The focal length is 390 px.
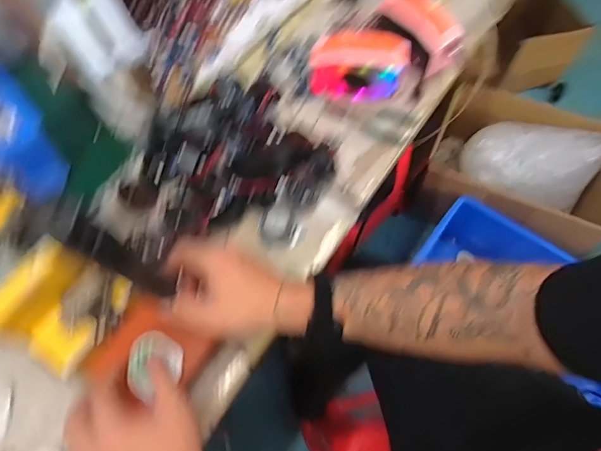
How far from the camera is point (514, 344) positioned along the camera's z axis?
34.4 centimetres

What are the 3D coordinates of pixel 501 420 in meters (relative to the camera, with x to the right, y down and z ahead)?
(0.262, 0.253, 0.527)

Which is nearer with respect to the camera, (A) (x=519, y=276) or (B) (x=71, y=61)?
(A) (x=519, y=276)

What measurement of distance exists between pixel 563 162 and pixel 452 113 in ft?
1.098

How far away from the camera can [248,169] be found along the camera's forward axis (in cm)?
59.3

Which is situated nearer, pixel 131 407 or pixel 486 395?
pixel 131 407

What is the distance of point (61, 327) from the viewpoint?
1.400 feet

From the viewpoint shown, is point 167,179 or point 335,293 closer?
point 335,293

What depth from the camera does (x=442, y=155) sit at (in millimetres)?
1392

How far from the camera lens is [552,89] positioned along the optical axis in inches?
58.12

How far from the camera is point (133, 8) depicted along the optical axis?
0.645m

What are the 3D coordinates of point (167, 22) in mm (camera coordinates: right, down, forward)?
(-228, -350, 658)

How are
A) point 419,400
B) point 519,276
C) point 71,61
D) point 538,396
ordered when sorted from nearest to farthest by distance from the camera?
point 519,276, point 71,61, point 538,396, point 419,400

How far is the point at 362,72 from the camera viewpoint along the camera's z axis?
0.592 metres

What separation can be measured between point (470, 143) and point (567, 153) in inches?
10.22

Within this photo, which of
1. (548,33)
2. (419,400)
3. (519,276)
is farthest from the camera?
(548,33)

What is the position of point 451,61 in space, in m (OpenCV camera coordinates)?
(0.239, -0.260, 0.611)

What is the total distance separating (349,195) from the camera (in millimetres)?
560

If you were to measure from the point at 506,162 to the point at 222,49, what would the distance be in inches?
35.53

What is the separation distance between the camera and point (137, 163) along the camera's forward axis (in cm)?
58.8

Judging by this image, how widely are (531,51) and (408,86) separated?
1062mm

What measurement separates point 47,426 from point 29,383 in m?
0.057

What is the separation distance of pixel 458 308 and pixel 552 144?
3.222ft
